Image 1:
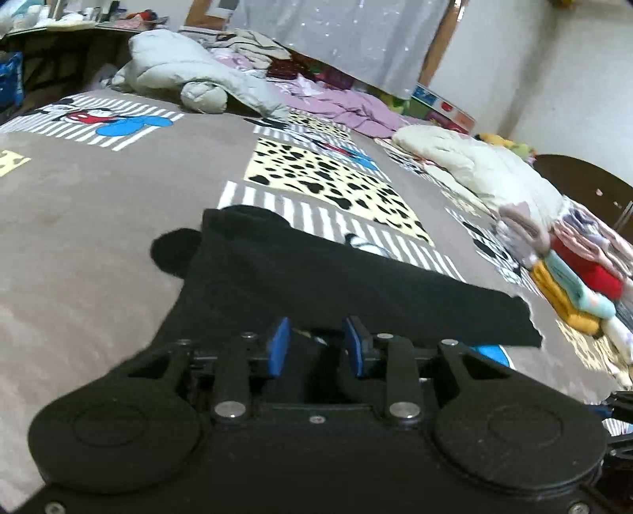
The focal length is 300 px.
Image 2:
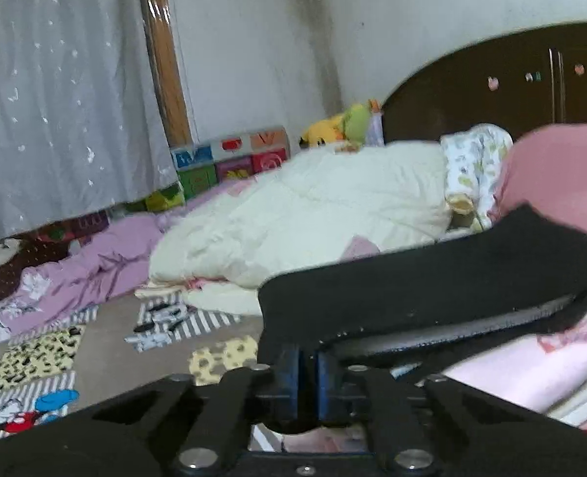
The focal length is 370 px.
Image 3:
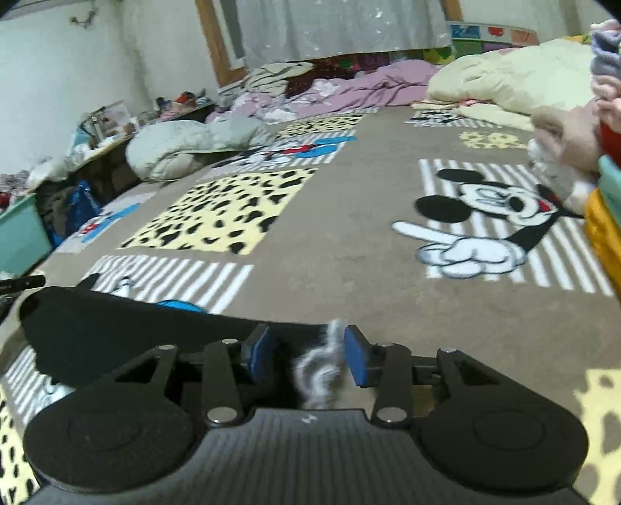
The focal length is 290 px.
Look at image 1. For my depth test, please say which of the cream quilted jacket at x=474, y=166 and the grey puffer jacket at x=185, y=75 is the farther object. the cream quilted jacket
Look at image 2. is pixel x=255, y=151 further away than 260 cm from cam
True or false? false
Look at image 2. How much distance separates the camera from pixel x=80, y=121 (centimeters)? 126.6 cm
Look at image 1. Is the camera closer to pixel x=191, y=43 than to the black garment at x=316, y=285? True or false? false
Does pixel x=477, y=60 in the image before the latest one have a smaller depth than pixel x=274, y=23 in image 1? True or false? true
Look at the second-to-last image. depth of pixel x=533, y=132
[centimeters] 69.0 cm
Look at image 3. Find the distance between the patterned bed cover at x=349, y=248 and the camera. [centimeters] 27.3 cm
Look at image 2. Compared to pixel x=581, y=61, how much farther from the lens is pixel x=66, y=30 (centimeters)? 57.5 cm
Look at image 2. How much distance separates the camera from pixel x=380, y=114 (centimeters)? 130.8 cm
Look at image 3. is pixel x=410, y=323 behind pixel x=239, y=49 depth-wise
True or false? false
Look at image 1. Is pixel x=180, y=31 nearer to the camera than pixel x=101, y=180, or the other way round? pixel x=101, y=180
